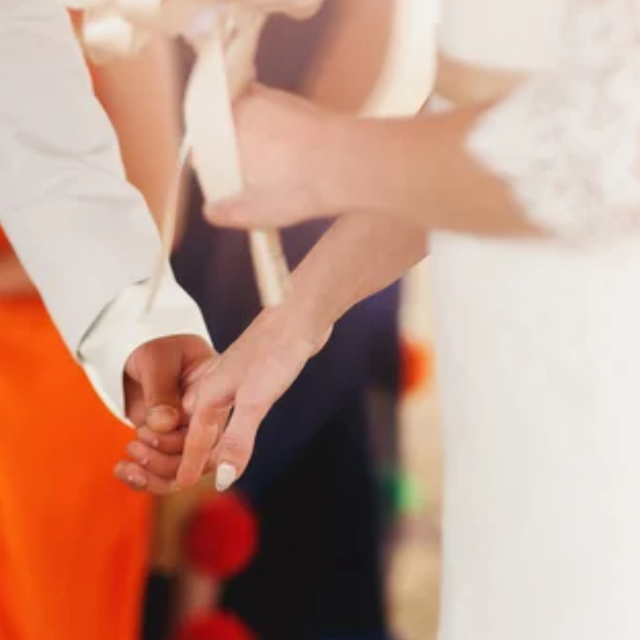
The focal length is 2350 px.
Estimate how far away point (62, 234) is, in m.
2.008
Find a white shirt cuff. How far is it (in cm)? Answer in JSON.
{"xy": [134, 335], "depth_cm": 196.5}
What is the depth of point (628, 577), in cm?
161.7
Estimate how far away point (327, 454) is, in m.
2.552
